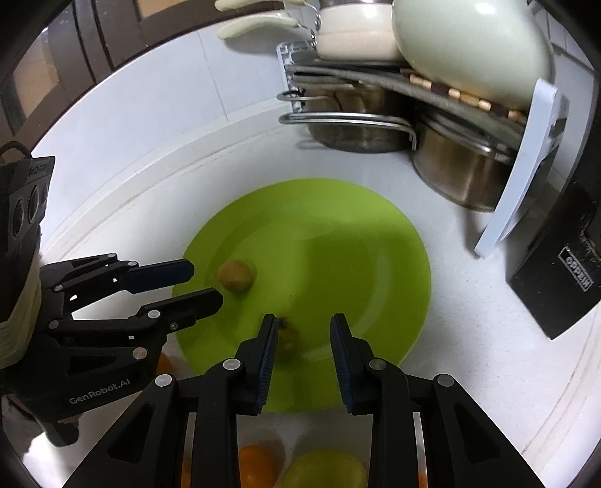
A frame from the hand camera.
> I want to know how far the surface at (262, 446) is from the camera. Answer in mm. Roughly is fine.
120
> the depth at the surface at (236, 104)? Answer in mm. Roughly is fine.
346
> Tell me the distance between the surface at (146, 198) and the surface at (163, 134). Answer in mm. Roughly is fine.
123
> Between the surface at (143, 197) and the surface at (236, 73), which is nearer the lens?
surface at (236, 73)
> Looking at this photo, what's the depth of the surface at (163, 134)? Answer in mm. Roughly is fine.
323
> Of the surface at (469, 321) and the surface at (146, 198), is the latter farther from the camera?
Yes
